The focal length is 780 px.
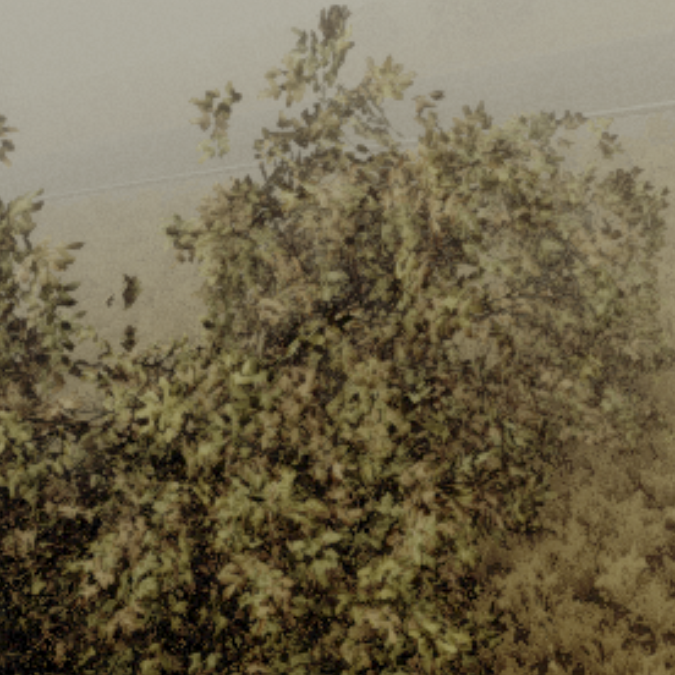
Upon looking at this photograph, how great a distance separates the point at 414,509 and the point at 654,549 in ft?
15.1

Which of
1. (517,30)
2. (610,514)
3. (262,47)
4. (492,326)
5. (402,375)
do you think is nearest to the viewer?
(492,326)

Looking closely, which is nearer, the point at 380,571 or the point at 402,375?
the point at 380,571

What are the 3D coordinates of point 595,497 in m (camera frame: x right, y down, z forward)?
(2.64, 1.55, 8.83)

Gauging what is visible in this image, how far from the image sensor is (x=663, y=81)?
1986 centimetres

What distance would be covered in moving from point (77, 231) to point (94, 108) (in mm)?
25504

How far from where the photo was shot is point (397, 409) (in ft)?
16.1

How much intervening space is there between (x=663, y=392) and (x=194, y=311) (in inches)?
369

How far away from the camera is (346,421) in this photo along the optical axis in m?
5.38

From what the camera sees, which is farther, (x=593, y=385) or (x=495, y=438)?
(x=593, y=385)

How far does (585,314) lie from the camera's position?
8.89 meters

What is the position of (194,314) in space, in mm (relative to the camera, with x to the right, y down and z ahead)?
(-3030, -595, 16277)

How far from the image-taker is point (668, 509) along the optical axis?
28.2ft

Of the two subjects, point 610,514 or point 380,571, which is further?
point 610,514

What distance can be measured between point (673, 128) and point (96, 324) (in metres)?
13.0

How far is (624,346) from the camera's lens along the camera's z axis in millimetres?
8548

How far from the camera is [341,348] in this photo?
7.36m

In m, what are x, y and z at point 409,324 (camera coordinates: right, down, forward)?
(0.50, -0.15, 5.81)

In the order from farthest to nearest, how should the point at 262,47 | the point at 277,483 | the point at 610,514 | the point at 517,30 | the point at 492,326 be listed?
the point at 262,47 > the point at 517,30 > the point at 610,514 > the point at 492,326 > the point at 277,483

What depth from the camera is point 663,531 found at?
28.7ft
